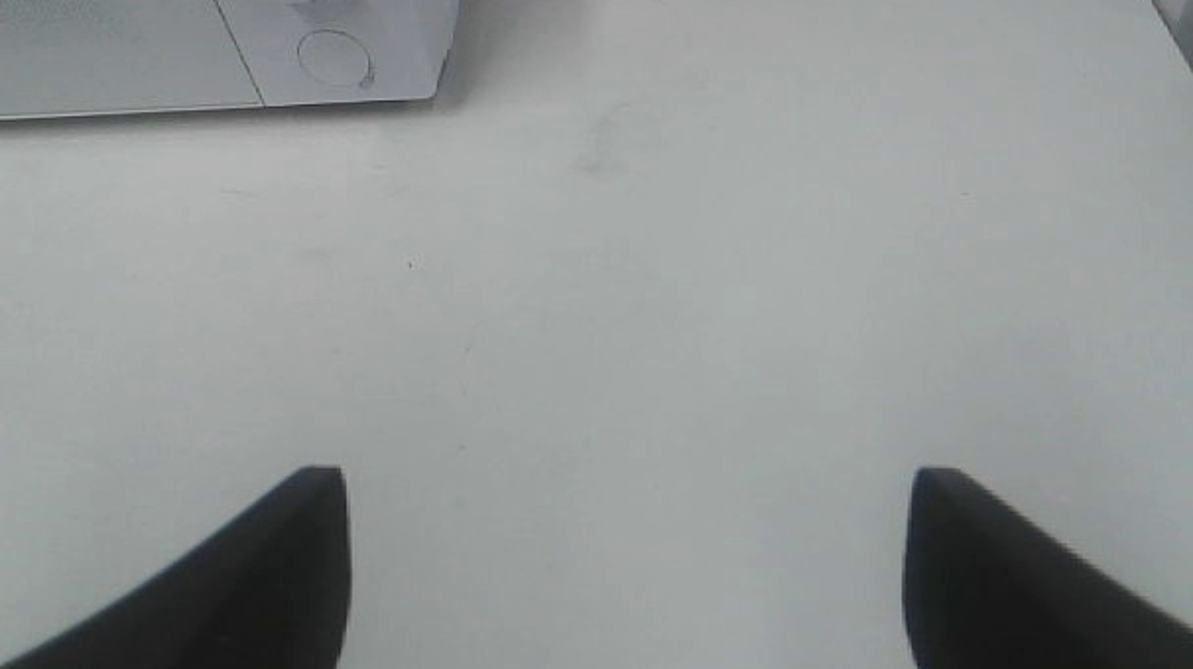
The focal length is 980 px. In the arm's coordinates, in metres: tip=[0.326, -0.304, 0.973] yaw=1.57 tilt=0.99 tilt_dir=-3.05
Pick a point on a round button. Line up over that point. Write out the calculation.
Round button: pixel (333, 54)
Going straight down, the gripper lands: below the image
Gap right in the image ≈ -0.170 m
Gap up in the image ≈ 0.336 m
Image right, in the arm's axes = (cos(yaw), sin(yaw)) = (cos(1.57), sin(1.57)) = (0.001, 1.000)
Image up, in the arm's axes = (-sin(yaw), cos(yaw)) = (-1.000, 0.001)
Move = gap right × image right + gap up × image up = -0.170 × (0.001, 1.000) + 0.336 × (-1.000, 0.001) = (-0.336, -0.170) m
Goal = tip + move = (0.326, -0.304) + (-0.336, -0.170) = (-0.010, -0.474) m
Length of the move = √((-0.336)² + (-0.170)²) = 0.377 m
Already lined up (within 0.02 m)? 0.377 ≥ 0.02, so no
